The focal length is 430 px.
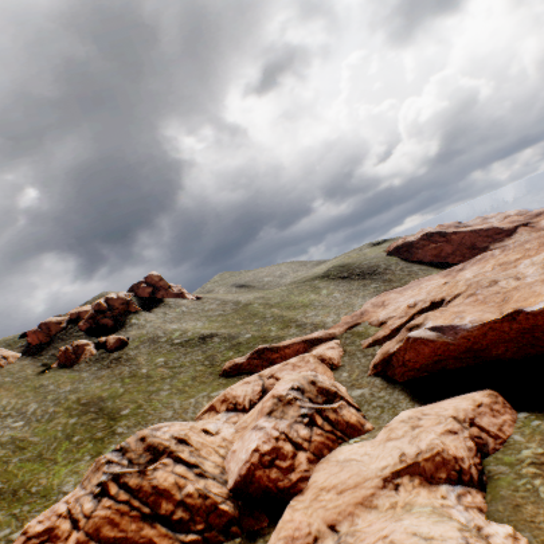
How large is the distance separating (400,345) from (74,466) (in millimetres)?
38314

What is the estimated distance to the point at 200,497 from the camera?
1327 inches

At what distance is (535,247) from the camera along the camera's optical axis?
65.9 meters

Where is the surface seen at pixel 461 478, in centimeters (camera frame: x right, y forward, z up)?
(1408, 3005, -1549)

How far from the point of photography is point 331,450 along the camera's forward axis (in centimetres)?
3721

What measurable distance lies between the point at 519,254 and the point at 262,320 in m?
43.9

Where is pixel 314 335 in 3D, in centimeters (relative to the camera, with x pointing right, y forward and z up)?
(651, 6310, -978)

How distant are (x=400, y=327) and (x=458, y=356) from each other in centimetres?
1144

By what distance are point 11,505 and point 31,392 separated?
27.7 metres

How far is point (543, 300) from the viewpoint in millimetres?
43234

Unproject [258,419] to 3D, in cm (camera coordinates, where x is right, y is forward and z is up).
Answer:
(-126, 4128, -1477)

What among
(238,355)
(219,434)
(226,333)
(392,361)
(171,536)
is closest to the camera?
(171,536)

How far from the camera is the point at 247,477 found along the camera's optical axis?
111 feet

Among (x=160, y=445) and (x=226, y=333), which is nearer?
(x=160, y=445)

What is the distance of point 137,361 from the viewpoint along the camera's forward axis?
2768 inches

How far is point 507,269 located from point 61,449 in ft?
215

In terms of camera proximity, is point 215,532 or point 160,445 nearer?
point 215,532

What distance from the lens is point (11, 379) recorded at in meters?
71.2

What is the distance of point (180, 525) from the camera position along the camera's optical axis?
32.1m

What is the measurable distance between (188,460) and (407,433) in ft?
62.6

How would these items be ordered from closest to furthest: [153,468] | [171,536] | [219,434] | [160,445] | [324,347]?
[171,536]
[153,468]
[160,445]
[219,434]
[324,347]

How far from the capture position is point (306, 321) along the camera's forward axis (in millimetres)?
72483

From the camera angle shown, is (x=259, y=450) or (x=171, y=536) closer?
(x=171, y=536)
